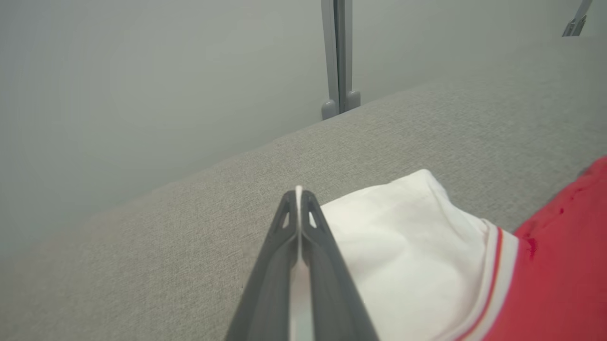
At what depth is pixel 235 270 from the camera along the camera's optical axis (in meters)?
0.155

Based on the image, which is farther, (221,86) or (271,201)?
(221,86)

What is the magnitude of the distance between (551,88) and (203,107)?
524 millimetres

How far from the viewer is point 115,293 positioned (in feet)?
0.522

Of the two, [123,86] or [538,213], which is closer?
[538,213]

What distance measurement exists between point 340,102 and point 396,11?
0.761ft

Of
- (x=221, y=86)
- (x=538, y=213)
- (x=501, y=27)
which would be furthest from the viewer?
(x=501, y=27)

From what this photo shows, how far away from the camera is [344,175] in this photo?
0.201 metres

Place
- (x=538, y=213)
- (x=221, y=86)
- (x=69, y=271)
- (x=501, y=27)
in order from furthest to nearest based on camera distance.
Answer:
1. (x=501, y=27)
2. (x=221, y=86)
3. (x=69, y=271)
4. (x=538, y=213)

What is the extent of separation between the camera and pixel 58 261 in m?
0.195

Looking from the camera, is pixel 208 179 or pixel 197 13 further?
pixel 197 13

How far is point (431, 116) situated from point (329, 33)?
354mm

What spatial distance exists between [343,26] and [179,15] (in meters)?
0.321

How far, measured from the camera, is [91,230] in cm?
21.8

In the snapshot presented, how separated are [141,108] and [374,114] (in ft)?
1.321

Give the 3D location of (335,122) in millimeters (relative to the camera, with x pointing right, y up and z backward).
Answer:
(39, 70, -278)

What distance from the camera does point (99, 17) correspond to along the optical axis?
31.6 centimetres

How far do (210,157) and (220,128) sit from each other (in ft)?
0.242

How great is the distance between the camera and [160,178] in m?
0.498

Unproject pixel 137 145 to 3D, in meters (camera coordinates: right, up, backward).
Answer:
(-0.321, 0.069, -0.441)

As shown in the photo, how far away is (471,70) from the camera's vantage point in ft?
1.047

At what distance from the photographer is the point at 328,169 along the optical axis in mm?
211

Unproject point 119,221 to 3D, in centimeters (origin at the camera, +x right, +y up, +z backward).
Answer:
(-17.8, -3.9, -22.0)
